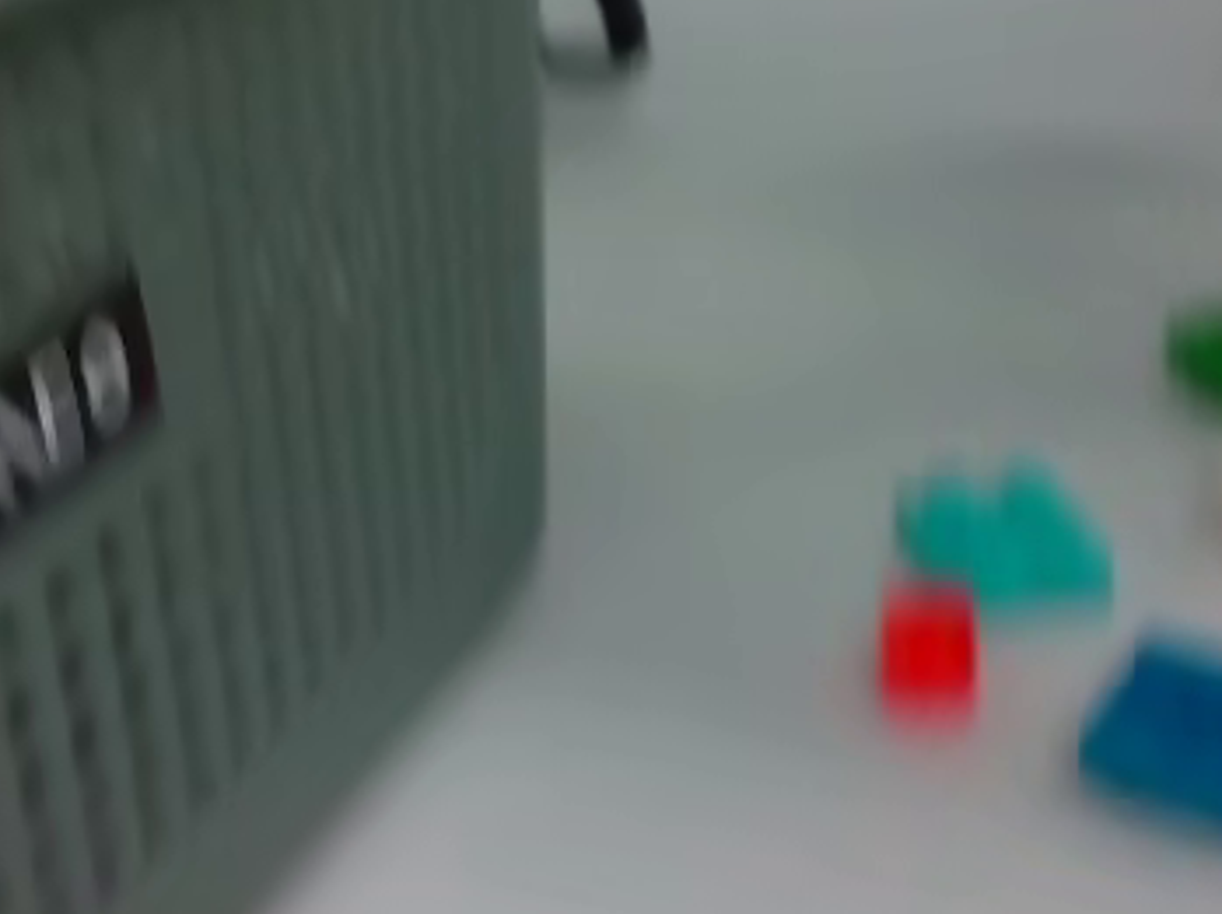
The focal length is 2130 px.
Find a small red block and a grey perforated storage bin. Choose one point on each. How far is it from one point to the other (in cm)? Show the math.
Small red block: at (926, 618), depth ≈ 37.2 cm
Grey perforated storage bin: at (148, 152), depth ≈ 27.0 cm
Gap across the image ≈ 14.2 cm
Depth gap = 37.2 − 27.0 = 10.2 cm
Straight-line distance = √(gap across the image² + depth gap²) = √(14.2² + 10.2²) = 17.5 cm
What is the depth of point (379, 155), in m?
0.323
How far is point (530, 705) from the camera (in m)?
0.380
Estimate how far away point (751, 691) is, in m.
0.380
